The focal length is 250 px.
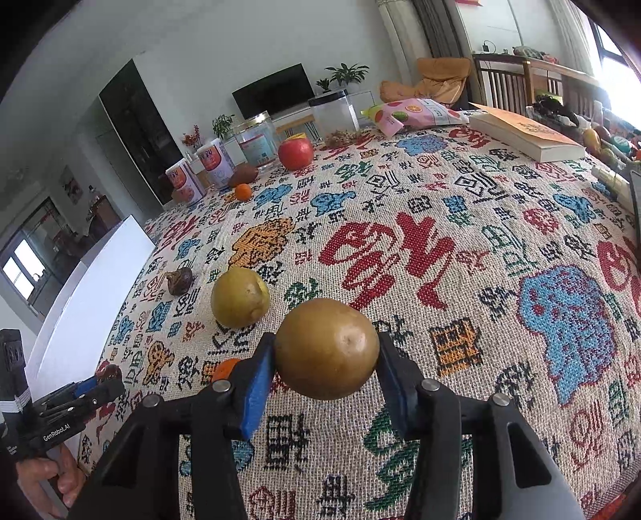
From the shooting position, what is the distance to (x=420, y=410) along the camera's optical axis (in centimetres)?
6.6

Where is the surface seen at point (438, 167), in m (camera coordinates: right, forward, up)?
(0.153, 0.283, 0.146)

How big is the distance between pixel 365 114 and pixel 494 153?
11.85 inches

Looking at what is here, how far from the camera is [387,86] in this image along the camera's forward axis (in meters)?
1.51

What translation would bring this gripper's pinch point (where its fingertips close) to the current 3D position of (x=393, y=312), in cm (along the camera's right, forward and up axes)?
(4.7, 3.7, 1.1)

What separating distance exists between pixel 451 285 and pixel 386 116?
382mm

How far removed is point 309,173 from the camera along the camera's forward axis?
1.312 ft

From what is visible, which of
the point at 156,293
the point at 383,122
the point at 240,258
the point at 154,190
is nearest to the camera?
the point at 240,258

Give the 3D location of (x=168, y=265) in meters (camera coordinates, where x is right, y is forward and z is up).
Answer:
(-0.265, 0.360, 0.016)

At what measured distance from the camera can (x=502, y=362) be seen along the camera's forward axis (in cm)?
11.1

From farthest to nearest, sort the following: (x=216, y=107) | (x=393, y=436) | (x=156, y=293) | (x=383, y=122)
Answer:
(x=216, y=107), (x=383, y=122), (x=156, y=293), (x=393, y=436)

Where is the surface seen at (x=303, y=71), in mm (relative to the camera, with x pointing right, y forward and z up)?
(-218, 2000, 2231)

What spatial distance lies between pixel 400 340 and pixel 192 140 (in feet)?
11.07

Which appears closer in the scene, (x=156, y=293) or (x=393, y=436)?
(x=393, y=436)

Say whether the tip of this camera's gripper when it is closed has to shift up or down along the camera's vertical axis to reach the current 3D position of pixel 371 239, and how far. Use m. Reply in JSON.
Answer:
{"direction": "up", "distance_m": 0.071}

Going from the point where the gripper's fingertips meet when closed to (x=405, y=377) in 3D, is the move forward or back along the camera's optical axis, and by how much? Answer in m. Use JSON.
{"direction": "back", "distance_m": 0.050}

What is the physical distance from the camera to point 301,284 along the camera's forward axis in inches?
8.53

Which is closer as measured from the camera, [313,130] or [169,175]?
[169,175]

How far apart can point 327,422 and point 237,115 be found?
3135 mm

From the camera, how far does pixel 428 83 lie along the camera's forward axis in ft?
4.92

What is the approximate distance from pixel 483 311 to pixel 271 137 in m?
0.50

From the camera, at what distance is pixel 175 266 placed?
34.4cm

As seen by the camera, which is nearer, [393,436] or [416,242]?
[393,436]

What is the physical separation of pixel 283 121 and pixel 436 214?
2.72 meters

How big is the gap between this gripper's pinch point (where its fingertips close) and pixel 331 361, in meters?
0.04

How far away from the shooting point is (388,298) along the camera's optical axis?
0.18 m

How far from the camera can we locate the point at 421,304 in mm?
162
